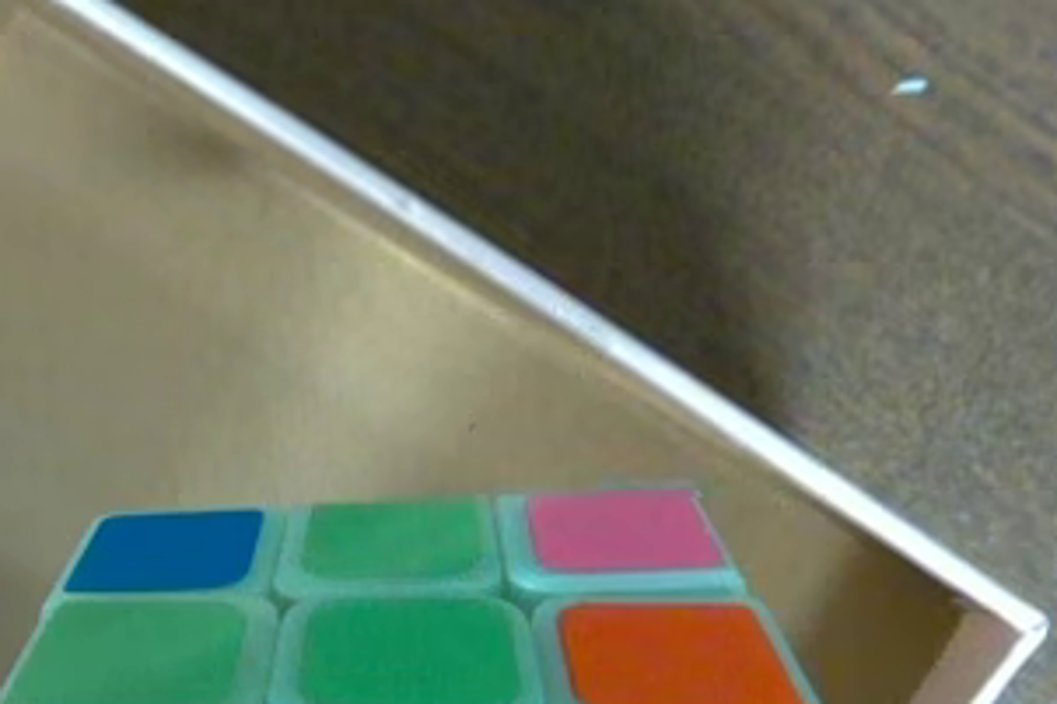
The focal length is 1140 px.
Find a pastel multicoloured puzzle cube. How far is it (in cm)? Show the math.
Position in the image: (673, 670)
Opposite edges: (542, 678), (797, 665)
Size in pixels = √((797 − 542)² + (678 − 665)²) = 255 px
Real size ≈ 1.8 cm
Distance from the camera = focal length × real size ÷ size in pixels = 1140 × 1.8 ÷ 255 = 8.0 cm
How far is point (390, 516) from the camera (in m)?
0.100
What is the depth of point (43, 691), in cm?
8.0
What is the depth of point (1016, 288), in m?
0.215
